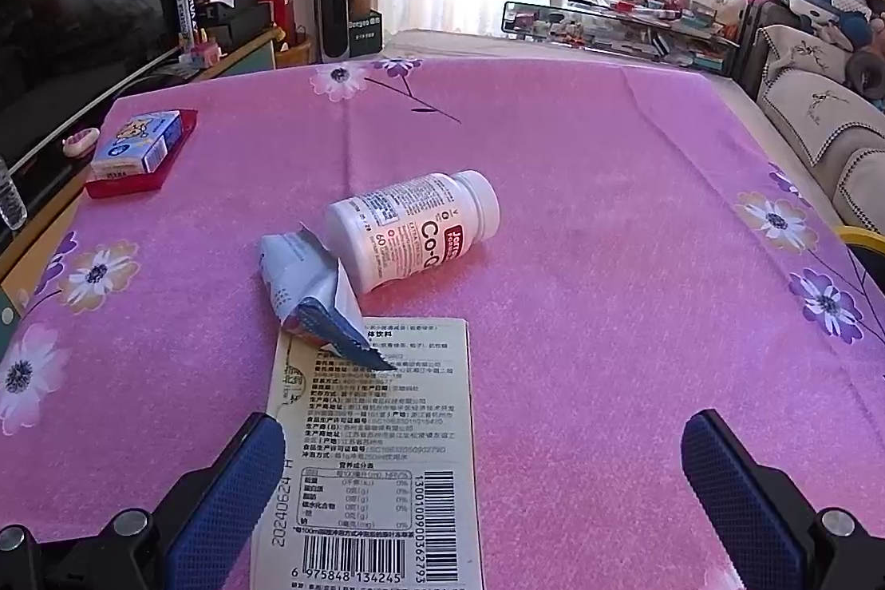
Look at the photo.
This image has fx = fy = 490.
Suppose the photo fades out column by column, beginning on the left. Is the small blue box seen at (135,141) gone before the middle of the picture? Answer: Yes
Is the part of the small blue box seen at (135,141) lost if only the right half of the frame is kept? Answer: Yes
